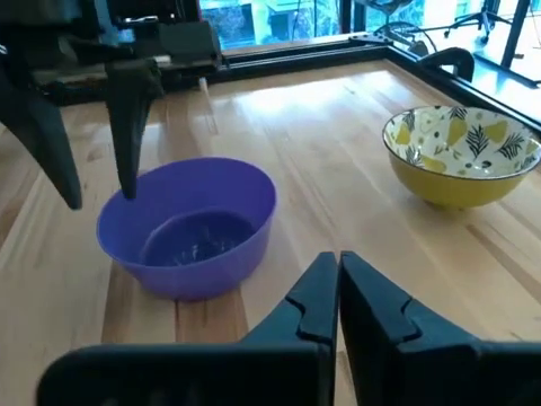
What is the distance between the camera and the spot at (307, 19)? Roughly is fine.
approx. 126 in
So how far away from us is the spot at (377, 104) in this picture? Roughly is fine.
approx. 18 in
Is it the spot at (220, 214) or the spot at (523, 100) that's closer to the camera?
the spot at (220, 214)
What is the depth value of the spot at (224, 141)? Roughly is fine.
approx. 17 in
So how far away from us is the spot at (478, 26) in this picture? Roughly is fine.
approx. 131 in
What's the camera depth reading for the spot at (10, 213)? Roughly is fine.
approx. 14 in
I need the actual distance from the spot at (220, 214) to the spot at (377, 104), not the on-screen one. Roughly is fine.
approx. 11 in
